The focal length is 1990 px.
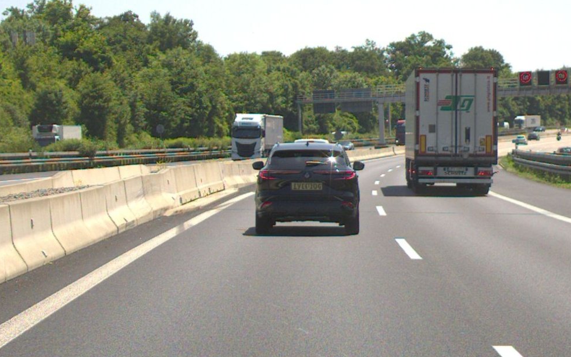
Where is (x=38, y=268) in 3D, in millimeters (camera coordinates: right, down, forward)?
(-2881, 1044, 23237)

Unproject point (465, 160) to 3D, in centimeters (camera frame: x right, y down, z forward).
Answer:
(561, -57, 6211)

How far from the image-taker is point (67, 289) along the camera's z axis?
20918mm

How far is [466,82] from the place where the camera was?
61.3 meters

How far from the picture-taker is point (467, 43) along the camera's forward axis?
6124 centimetres

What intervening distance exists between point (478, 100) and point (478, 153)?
5.25 ft

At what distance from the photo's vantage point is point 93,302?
62.9 ft

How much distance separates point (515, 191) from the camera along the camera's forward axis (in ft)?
210

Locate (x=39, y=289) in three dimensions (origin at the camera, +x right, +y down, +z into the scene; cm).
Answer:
(-258, 115, 2092)

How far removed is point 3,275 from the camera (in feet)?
69.1

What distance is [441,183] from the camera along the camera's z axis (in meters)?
63.7

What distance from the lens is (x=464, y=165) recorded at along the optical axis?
201 ft

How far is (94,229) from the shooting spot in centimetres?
2966

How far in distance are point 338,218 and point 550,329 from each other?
1605 centimetres
